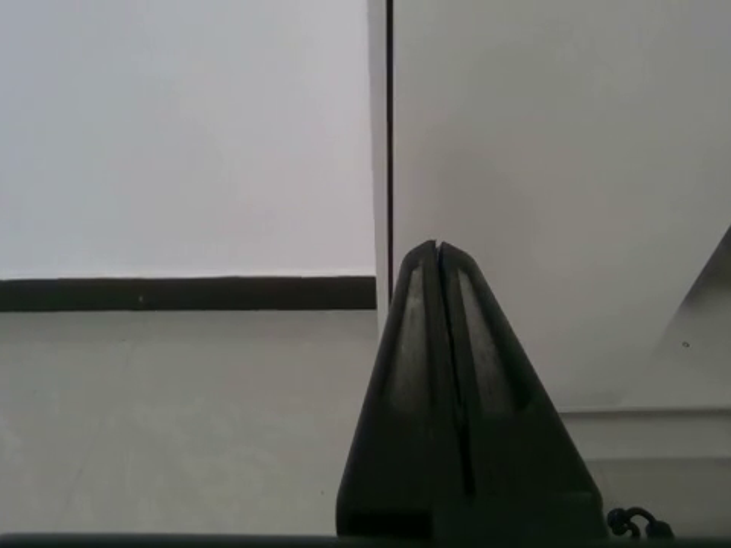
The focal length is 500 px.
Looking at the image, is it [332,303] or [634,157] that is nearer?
[634,157]

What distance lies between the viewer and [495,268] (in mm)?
353

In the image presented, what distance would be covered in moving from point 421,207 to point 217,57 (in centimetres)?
34.9

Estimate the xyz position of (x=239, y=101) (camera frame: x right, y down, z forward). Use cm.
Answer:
(-13.9, -19.3, 57.0)

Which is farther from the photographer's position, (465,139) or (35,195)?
(35,195)

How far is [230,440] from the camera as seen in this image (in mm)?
653

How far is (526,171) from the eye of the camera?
29.5 cm

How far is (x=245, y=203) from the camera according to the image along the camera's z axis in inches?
26.21

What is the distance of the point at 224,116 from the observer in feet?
1.92

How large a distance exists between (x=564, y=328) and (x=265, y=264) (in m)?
0.46

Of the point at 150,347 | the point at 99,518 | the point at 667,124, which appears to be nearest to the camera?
the point at 667,124

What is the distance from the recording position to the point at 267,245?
0.71m

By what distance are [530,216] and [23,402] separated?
0.72 metres

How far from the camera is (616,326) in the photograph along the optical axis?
0.40 m

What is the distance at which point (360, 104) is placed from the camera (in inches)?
22.29

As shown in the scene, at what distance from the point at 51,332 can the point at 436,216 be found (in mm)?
712

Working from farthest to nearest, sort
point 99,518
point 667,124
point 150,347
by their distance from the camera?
1. point 150,347
2. point 99,518
3. point 667,124

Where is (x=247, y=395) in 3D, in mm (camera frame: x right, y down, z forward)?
(-161, 166, 696)

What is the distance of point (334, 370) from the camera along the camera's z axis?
71.5 cm

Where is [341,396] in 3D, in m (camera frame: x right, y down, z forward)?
(-0.032, 0.167, 0.687)

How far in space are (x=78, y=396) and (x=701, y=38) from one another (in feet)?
2.58

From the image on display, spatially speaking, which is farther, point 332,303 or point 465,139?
point 332,303

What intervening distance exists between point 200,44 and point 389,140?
1.147 ft
